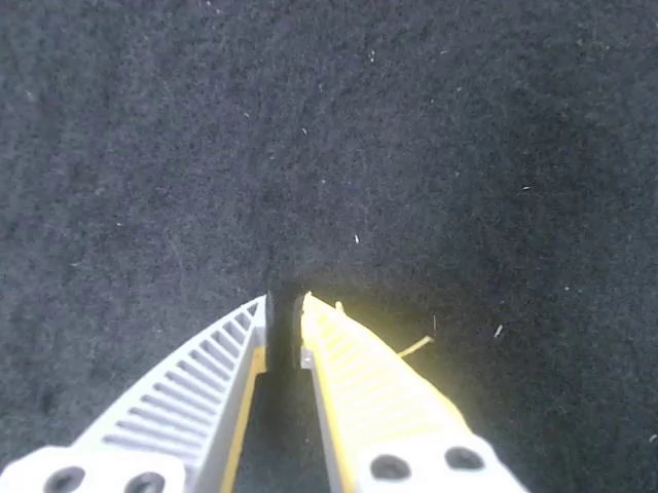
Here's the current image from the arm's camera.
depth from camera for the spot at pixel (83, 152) 12.6 cm
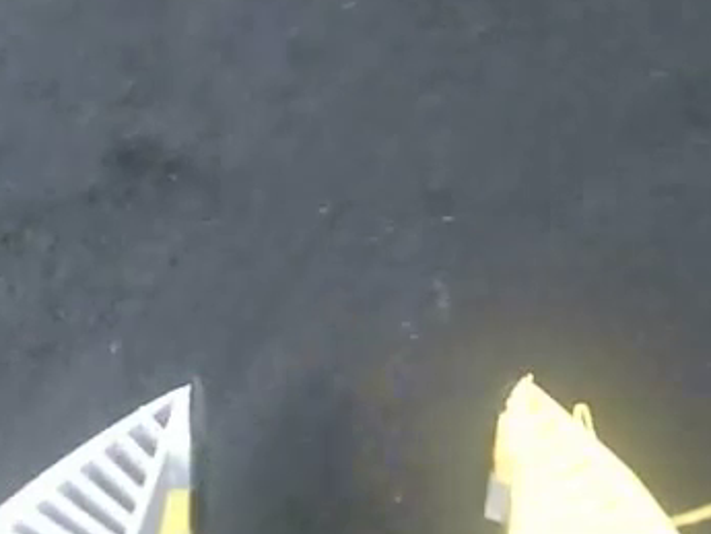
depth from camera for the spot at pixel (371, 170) 17.4 cm
